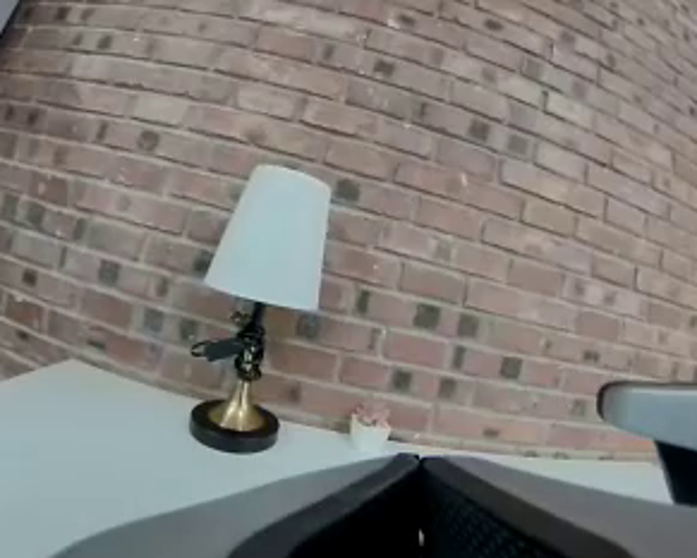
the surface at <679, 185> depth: 59 centimeters.
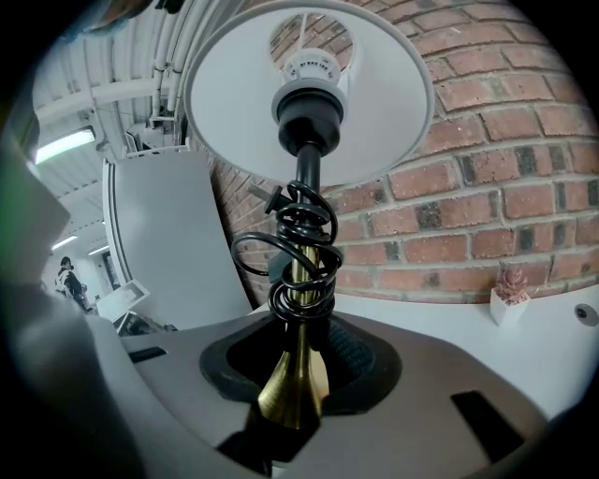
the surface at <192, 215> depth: 59 centimeters.
